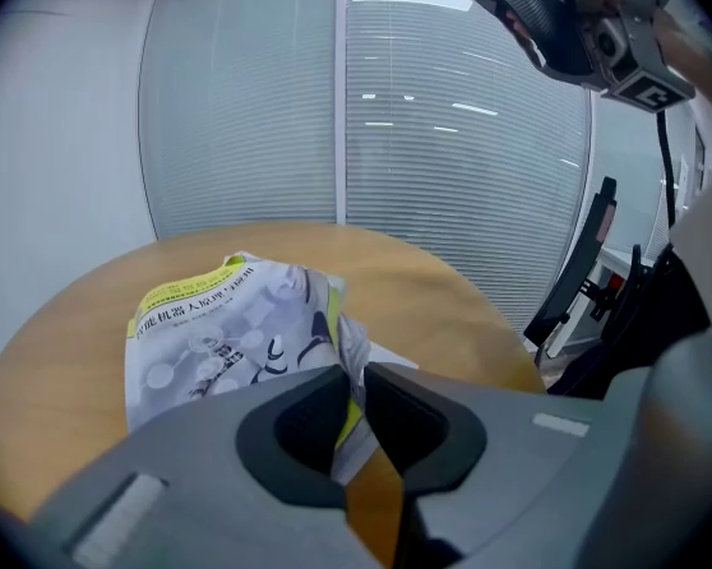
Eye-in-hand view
Can you tell how far the surface at (342, 172) is from the camera (inches)?
=> 23.4
Of the surface at (522, 264) and the surface at (470, 107), which one is farther from the camera?
=> surface at (522, 264)
Tell me how far into the scene the surface at (425, 211) sits, measured from the camera. Give it in inches.
=> 25.5
Report the depth difference of the surface at (482, 229) with respect to the surface at (480, 175). Give it in inches.
=> 3.6
